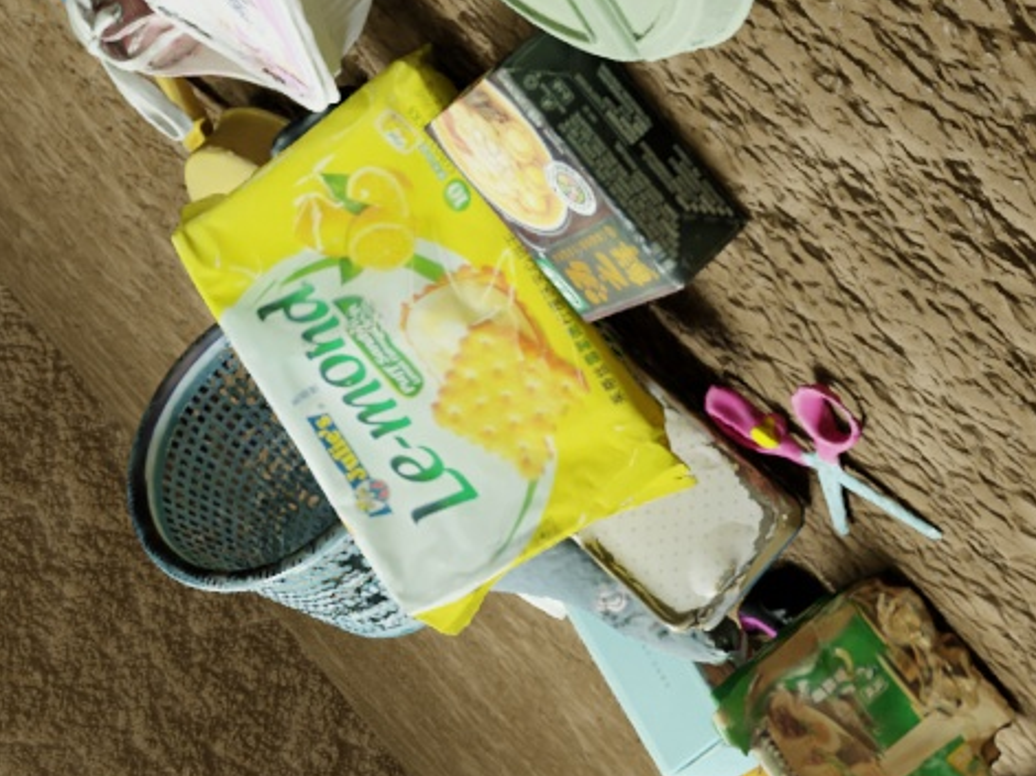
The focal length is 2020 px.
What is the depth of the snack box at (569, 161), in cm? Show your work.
Edge pixels: (495, 66), (684, 287)
True span ≈ 12.1 cm
Span in pixels = √((684 − 495)² + (287 − 66)²) = 291 px
Depth = focal length × true span / span in pixels = 2020 × 12.1 / 291 = 84.0 cm
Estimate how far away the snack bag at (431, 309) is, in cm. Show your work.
Edge pixels: (308, 129), (569, 539)
True span ≈ 22.6 cm
Span in pixels = √((569 − 308)² + (539 − 129)²) = 486 px
Depth = focal length × true span / span in pixels = 2020 × 22.6 / 486 = 93.9 cm
